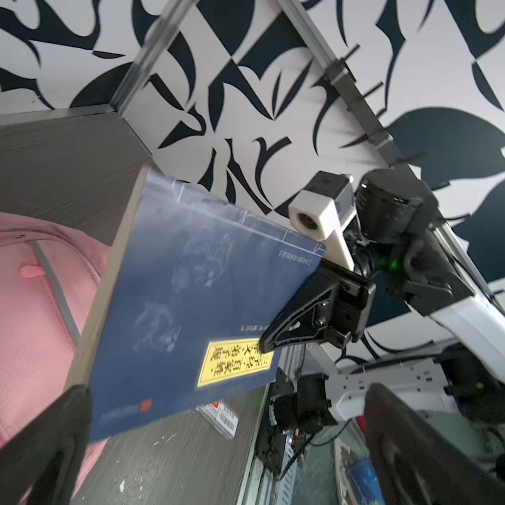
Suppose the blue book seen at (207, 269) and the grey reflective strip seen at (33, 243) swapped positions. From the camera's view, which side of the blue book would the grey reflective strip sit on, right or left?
Right

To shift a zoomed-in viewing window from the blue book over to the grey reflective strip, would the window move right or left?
Left

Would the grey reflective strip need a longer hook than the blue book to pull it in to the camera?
Yes

